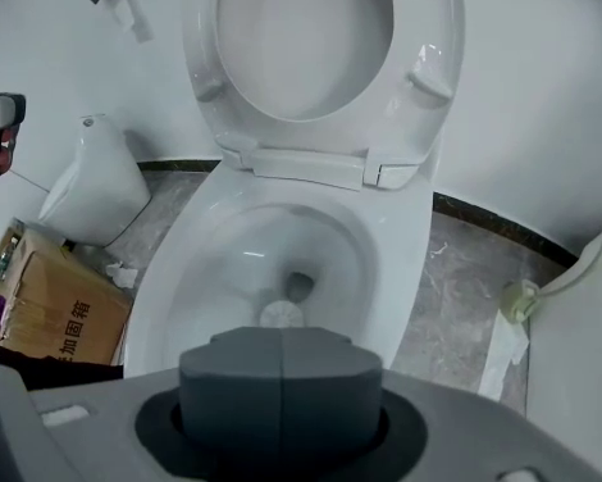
Please tell me the depth of the surface at (288,100) as seen from the camera.
(A) 20.8 inches
(B) 11.0 inches
(C) 39.6 inches
B
Depth-wise, which is further back, the surface at (210,168) or the surface at (384,341)?
(A) the surface at (210,168)
(B) the surface at (384,341)
A
Between the surface at (386,239) and the surface at (318,280), which is at greater depth?
(A) the surface at (318,280)
(B) the surface at (386,239)
A
